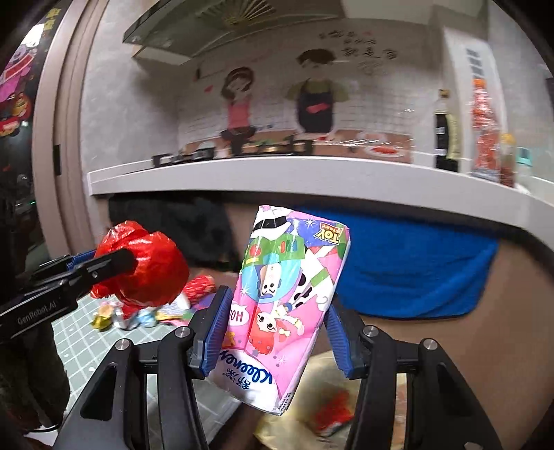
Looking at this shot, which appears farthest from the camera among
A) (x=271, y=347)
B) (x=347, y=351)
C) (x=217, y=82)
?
(x=217, y=82)

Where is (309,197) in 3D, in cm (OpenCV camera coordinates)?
(4.9, -5.7, 31.5)

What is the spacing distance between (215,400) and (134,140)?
1149mm

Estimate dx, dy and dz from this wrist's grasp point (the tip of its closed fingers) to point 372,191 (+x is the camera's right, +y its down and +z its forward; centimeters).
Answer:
(12.4, -9.2, 12.5)

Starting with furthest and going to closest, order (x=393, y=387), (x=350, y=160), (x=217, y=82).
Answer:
(x=217, y=82)
(x=350, y=160)
(x=393, y=387)

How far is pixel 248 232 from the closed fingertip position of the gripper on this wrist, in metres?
0.269

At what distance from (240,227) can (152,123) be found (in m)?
1.003

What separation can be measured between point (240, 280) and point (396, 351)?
0.269 feet

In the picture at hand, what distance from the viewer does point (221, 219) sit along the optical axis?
0.385m

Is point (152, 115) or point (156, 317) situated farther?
point (152, 115)

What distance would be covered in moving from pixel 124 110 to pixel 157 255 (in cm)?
109.3

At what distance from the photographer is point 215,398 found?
25.9cm

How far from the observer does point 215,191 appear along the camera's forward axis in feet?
1.286

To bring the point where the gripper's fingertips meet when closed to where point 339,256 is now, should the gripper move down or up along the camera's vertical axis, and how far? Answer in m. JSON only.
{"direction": "up", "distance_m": 0.025}

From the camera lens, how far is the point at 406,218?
0.849ft

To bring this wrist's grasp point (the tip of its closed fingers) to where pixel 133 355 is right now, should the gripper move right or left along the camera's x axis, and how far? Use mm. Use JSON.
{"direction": "left", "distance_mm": 60}

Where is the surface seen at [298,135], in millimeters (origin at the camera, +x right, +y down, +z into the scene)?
(92, -419, 832)

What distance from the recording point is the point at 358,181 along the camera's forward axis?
0.258 meters

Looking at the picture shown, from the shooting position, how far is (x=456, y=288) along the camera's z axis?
0.242m

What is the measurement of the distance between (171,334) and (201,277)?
428mm

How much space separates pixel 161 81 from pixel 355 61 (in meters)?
1.038

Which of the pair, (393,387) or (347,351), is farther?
(347,351)

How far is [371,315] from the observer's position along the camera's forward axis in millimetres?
329

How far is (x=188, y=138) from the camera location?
107.5 cm

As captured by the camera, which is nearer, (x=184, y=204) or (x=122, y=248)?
(x=122, y=248)

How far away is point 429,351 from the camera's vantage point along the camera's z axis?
0.059m

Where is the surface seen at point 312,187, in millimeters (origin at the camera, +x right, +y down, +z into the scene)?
(50, -66, 287)
